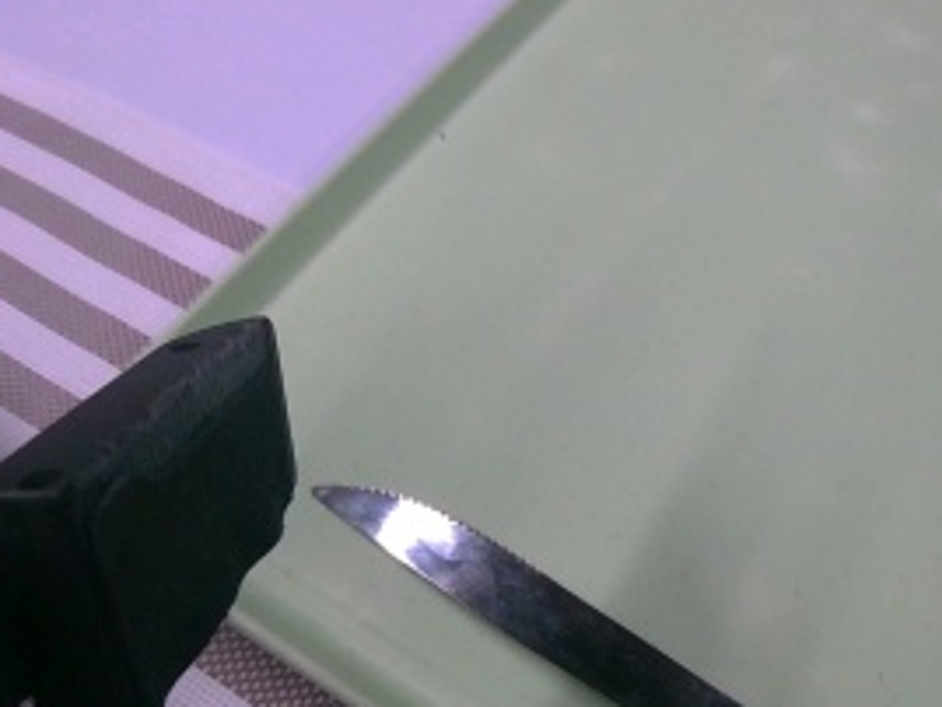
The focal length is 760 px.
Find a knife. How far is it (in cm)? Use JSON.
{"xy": [460, 561], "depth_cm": 17.4}
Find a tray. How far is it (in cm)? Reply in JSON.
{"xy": [649, 302], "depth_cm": 21.3}
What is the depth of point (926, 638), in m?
0.170
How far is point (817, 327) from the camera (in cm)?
21.1
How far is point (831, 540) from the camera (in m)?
0.180
